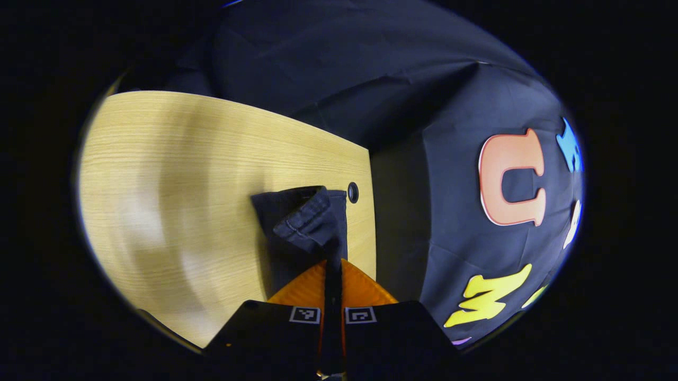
What's the 3D distance the jeans at (299, 222) to the spot at (294, 76)?
[A] 33.2 cm
[B] 181.6 cm
[C] 103.1 cm
[D] 58.5 cm
Answer: D
Which one's further back, the spot at (250, 206) or the jeans at (299, 222)?
[A] the spot at (250, 206)
[B] the jeans at (299, 222)
Answer: A
Give the range difference of the spot at (395, 177) relative to the spot at (287, 296).
[A] 39.9 cm
[B] 14.4 cm
[C] 28.4 cm
[D] 20.2 cm
Answer: A
please estimate depth for the spot at (416, 168)
[A] 21.2 cm
[B] 10.4 cm
[C] 5.1 cm
[D] 43.0 cm
Answer: D
